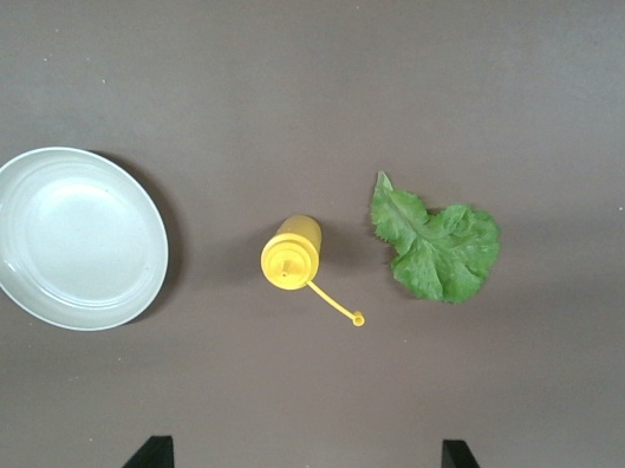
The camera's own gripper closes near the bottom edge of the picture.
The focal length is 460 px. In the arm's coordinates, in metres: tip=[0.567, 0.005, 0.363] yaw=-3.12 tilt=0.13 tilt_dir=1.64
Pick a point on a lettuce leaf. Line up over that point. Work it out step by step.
Lettuce leaf: at (435, 241)
Going straight down, the gripper lands at: (326, 256)
Offset right in the picture ~ 0.120 m
Offset up in the picture ~ 0.016 m
Picture right, in the arm's axes = (cos(yaw), sin(yaw)) = (cos(-3.12), sin(-3.12)) = (-1.000, -0.022)
Picture up, in the arm's axes = (-sin(yaw), cos(yaw)) = (0.022, -1.000)
Move = offset right * picture right + offset up * picture up = 0.120 * (-1.000, -0.022) + 0.016 * (0.022, -1.000) = (-0.120, -0.019) m
New position = tip + move = (0.567, 0.005) + (-0.120, -0.019) = (0.447, -0.014) m
Length of the move = sqrt((-0.120)**2 + (-0.019)**2) = 0.121 m
Lined up before the move (within 0.02 m)? 0.121 >= 0.02, so no
